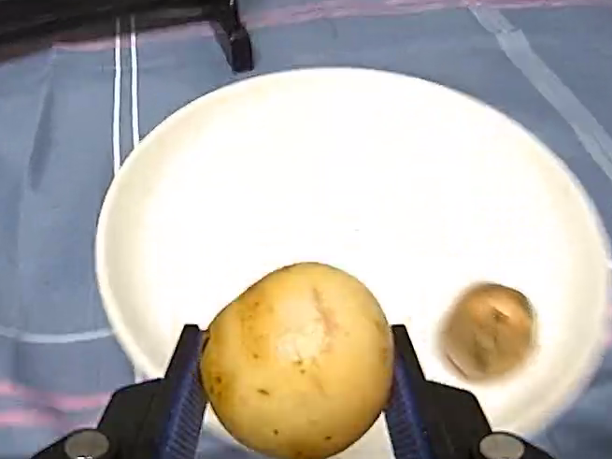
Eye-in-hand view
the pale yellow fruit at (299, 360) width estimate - 0.036 m
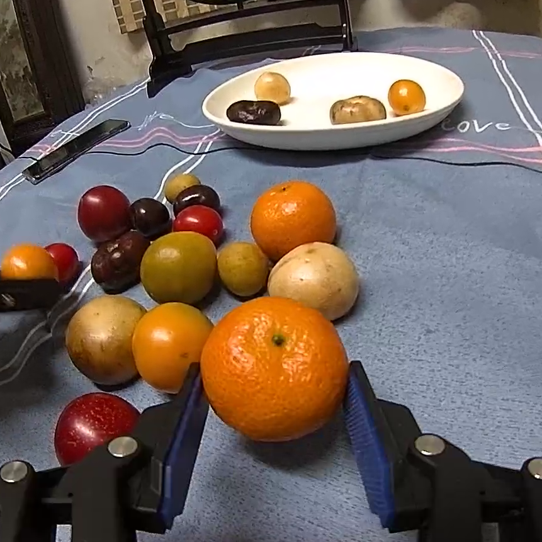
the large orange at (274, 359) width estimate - 0.042 m
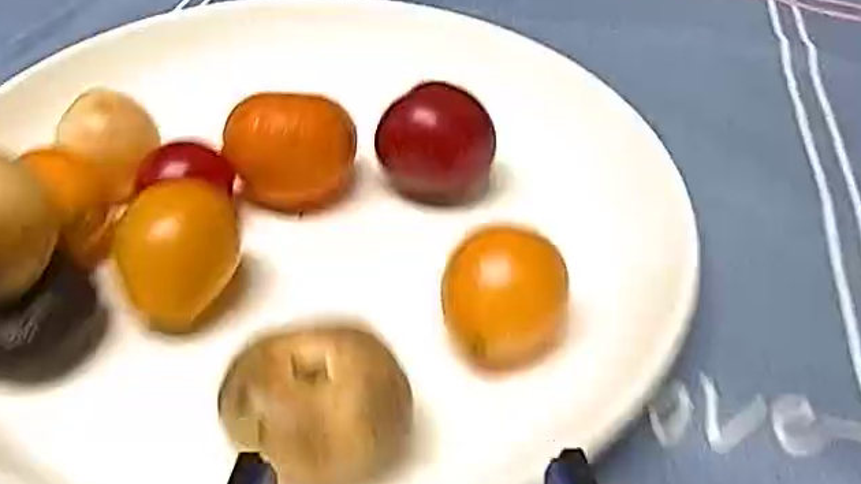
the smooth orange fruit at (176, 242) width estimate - 0.035 m
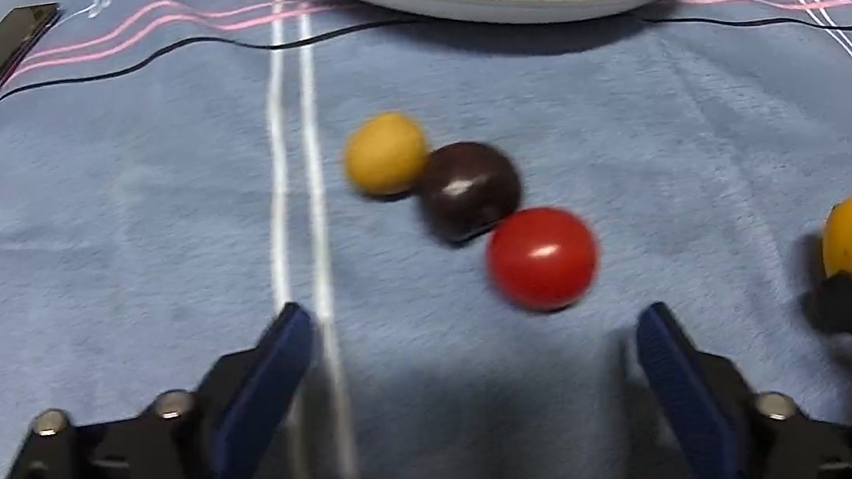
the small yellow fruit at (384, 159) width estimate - 0.026 m
